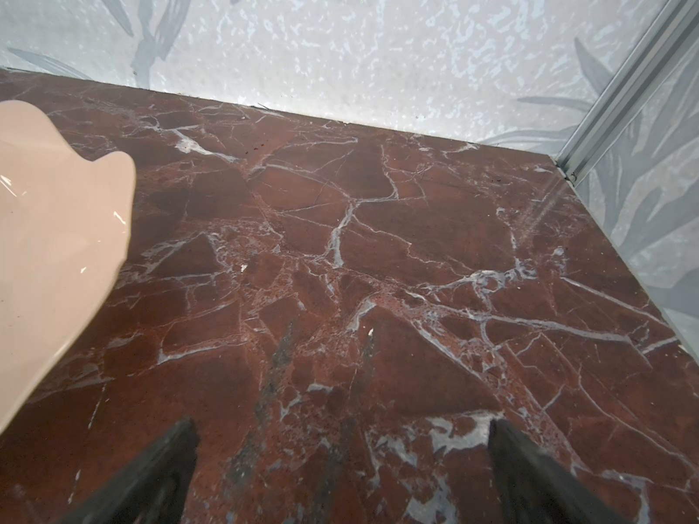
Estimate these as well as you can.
Distance of point 515,177 from the lens? I need it in m. Leave out the unit. 0.356
Distance of point 87,123 from the lens? I need it in m. Leave out the unit. 0.295
Distance of point 511,308 from the lens? I need it in m. Leave out the unit. 0.233
Distance of point 462,433 from the lens? I need it in m. Leave out the unit. 0.170
Distance of point 355,409 from the lens? I need it in m. Leave out the unit. 0.168
Distance of point 217,458 from the lens? I need it in m. Leave out the unit. 0.143
Guess how far point 381,68 is from the lens. I need it in m. Leave out the unit. 0.377
